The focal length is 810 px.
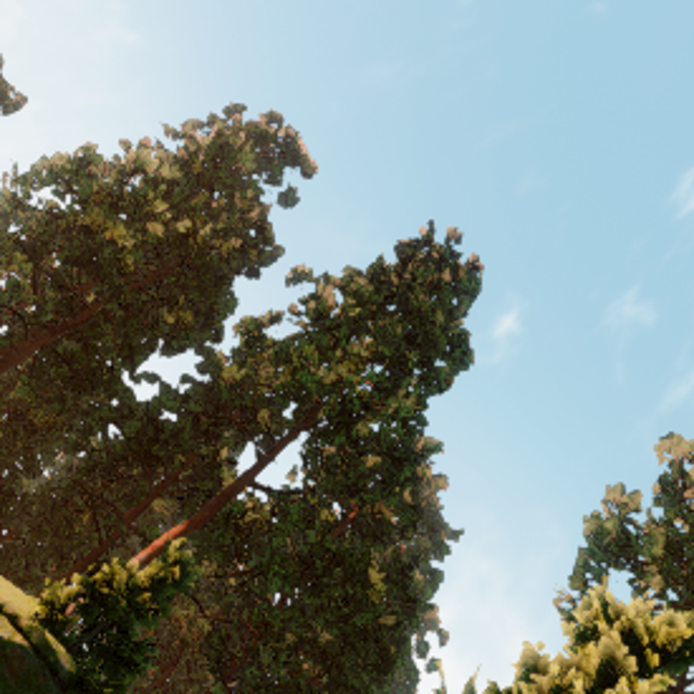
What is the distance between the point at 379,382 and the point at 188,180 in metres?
20.0

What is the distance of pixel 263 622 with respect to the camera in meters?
38.8

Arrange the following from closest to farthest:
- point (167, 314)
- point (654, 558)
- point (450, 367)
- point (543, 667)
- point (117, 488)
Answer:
point (543, 667), point (450, 367), point (167, 314), point (654, 558), point (117, 488)

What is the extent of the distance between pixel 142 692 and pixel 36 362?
82.5 feet

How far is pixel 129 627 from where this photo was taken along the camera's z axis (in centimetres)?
1859

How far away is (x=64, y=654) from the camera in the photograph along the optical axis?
16.1 meters

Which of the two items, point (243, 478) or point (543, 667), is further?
point (243, 478)

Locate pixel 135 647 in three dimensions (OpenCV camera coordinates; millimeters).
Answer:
(-4619, 6277, 17855)

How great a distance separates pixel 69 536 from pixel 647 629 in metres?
41.6

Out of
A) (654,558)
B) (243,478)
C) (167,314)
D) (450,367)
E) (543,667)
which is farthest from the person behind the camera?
(654,558)

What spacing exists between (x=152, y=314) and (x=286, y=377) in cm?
1514

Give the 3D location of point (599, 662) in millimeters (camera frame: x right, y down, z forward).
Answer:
(4129, 5132, 14530)

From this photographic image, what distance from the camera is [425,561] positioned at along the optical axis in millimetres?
69283

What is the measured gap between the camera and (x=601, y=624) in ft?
50.1

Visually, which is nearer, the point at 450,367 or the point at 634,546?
the point at 450,367

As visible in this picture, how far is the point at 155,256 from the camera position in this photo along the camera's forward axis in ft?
154

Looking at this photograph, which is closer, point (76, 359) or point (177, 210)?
point (76, 359)

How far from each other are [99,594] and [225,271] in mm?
31456

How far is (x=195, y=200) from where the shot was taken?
4652cm

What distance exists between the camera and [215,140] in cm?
5206

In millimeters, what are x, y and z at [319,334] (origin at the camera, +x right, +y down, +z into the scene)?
(-1504, -848, 39136)

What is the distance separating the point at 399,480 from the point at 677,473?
25.4 m

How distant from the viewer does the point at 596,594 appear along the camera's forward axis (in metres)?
17.0
